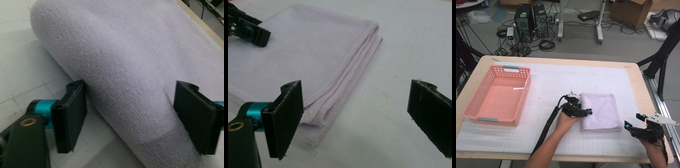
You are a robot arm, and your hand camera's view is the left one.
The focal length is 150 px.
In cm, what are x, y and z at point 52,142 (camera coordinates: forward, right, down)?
(8.6, -3.4, 3.3)

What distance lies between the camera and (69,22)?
7.9 centimetres

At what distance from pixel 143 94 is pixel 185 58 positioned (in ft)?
0.34

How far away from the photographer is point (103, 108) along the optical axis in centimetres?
8.3

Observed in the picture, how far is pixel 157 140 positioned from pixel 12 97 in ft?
0.28

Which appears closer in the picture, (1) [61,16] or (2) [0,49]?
(1) [61,16]

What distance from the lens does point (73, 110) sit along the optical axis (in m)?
0.07

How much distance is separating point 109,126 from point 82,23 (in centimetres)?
6.9

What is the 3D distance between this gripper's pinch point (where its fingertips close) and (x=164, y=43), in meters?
0.07

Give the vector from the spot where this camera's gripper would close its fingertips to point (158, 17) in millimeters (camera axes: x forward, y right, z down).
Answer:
(50, 38, -80)

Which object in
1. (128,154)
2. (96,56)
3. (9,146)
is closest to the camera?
(9,146)

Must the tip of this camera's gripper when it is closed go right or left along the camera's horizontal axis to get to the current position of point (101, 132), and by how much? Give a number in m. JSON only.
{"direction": "left", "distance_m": 0.020}

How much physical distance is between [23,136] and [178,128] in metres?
0.07

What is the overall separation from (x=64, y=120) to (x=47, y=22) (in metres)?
0.06

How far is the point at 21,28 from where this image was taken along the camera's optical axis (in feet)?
0.39

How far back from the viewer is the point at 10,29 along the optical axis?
115 mm

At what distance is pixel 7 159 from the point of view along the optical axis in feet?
0.15

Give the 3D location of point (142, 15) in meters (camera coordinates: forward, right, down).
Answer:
(0.144, 0.029, -0.066)

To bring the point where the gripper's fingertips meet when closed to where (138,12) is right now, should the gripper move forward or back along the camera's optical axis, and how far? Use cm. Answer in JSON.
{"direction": "forward", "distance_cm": 2.7}

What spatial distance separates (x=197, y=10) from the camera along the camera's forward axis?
2.23 meters

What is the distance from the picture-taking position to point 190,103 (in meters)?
0.08

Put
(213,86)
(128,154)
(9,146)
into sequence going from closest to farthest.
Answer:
(9,146) < (128,154) < (213,86)

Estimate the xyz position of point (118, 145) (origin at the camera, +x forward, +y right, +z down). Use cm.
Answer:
(10.2, 0.4, 4.2)

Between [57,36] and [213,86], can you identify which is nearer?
[57,36]

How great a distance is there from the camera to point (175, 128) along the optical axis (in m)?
0.08

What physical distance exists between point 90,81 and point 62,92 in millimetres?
36
